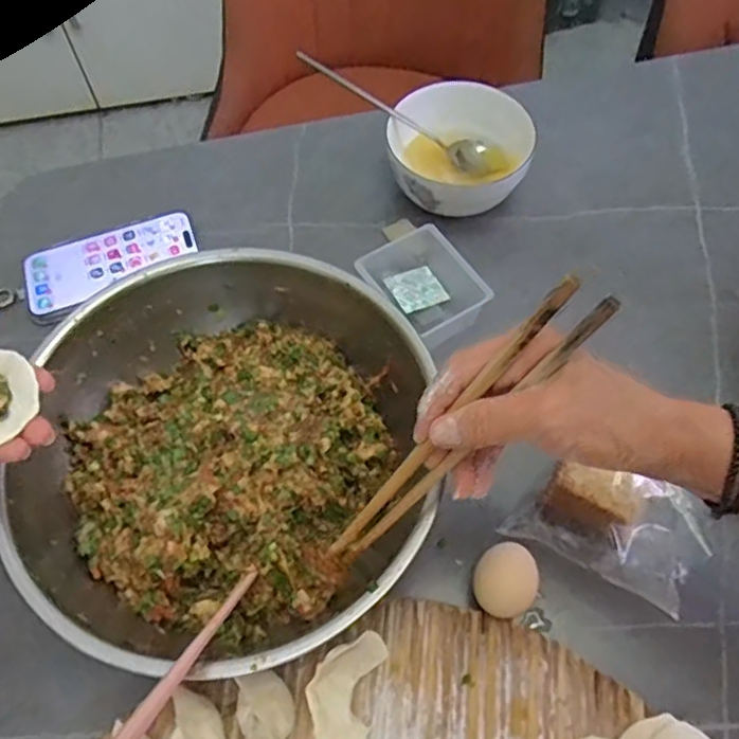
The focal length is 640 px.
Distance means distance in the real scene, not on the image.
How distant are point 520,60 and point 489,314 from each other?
0.608m

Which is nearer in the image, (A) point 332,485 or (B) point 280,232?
(A) point 332,485

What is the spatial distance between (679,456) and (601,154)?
439mm

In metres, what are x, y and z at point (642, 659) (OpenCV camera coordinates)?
(0.179, 0.190, 0.422)

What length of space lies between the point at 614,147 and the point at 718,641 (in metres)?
0.458

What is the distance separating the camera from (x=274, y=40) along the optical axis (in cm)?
101.2

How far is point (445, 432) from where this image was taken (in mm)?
316

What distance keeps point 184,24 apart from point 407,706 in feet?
5.570

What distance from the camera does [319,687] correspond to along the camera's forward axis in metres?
0.374

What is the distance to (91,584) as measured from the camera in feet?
1.302

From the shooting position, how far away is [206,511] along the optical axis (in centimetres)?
40.7

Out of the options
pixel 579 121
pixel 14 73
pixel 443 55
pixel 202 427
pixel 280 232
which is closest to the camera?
pixel 202 427

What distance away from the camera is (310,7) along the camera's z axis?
1.003 metres

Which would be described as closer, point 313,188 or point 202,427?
point 202,427

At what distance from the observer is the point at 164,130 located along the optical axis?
170.5 cm

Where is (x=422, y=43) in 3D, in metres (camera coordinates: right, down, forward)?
(0.085, -0.517, 1.022)

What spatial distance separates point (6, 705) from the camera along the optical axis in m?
0.407

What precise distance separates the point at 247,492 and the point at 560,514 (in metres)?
0.206

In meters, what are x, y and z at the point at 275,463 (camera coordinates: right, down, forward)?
(-0.060, 0.060, 0.413)

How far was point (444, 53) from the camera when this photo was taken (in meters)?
1.016

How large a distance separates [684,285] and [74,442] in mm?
499

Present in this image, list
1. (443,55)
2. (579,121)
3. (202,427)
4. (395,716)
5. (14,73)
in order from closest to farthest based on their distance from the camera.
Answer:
(395,716) → (202,427) → (579,121) → (443,55) → (14,73)
